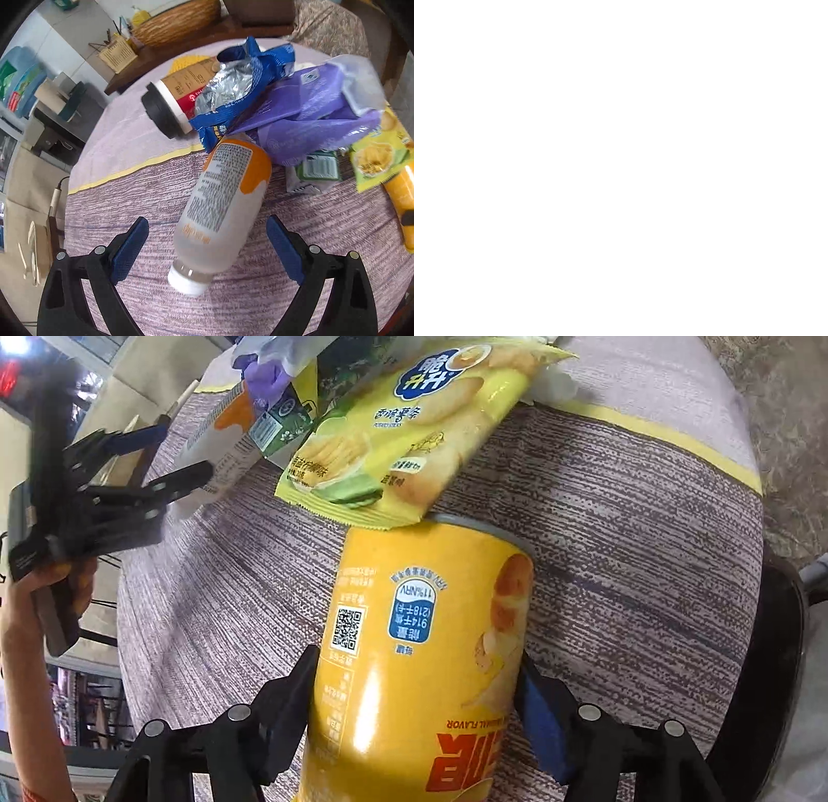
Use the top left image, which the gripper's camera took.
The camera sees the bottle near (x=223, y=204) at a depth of 11.0 centimeters.
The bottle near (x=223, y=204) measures 5.4 centimeters across.
